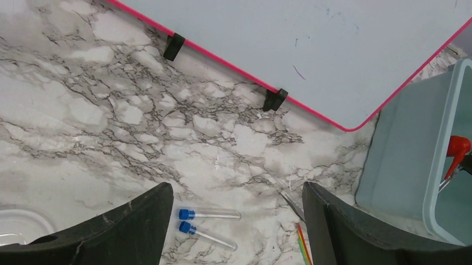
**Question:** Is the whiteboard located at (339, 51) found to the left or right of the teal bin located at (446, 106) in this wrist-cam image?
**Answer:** left

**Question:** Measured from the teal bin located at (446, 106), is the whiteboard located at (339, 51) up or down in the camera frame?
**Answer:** up

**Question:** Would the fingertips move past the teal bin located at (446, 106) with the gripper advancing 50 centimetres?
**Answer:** yes

